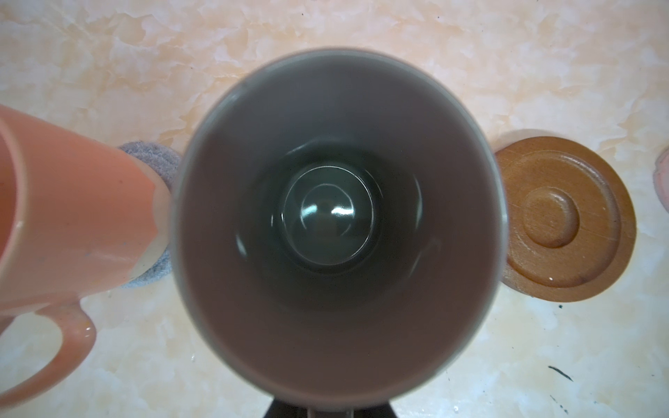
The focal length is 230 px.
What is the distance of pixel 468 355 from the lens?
16.4cm

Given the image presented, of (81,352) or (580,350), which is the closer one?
(81,352)

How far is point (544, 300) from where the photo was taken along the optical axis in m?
0.167

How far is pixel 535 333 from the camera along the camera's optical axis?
0.538ft

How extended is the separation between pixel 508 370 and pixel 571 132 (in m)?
0.173

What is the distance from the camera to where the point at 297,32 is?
200 millimetres

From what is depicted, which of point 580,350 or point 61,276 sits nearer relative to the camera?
point 61,276

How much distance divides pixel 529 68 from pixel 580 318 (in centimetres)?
18.0

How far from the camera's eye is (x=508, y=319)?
16.6cm

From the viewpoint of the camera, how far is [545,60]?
0.188m

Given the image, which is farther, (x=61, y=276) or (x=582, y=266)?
(x=582, y=266)

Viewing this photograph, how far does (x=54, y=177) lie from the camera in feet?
0.310

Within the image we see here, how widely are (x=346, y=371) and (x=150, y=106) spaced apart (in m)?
0.239

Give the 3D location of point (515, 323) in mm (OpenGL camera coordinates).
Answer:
(132, -79, -165)

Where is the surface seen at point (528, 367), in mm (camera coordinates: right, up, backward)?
(137, -105, -161)

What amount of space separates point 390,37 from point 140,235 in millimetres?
227

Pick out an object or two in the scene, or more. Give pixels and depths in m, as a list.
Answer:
- brown disc [564, 220]: 0.168 m
- blue-grey coaster [152, 155]: 0.184 m

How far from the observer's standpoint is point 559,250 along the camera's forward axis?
163 millimetres
